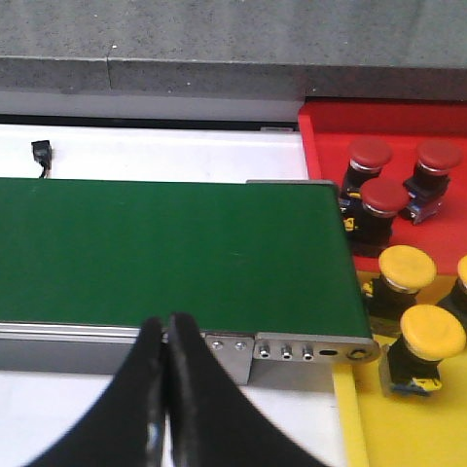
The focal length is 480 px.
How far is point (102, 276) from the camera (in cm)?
35.6
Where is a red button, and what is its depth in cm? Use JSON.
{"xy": [385, 195], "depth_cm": 39.0}
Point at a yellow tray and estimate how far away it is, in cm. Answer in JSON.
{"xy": [396, 430], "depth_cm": 33.7}
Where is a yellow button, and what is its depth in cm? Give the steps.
Pixel: (433, 333)
Endpoints: (421, 304), (444, 357)
Apparent size = √((444 − 421)² + (357 − 304)²) = 58 px
True size ≈ 3.5 cm
Distance = focal length × true size ÷ apparent size = 480 × 3.5 ÷ 58 = 29.0 cm
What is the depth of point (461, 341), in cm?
30.2
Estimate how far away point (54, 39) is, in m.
0.56
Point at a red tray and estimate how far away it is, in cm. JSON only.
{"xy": [329, 124], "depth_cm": 56.3}
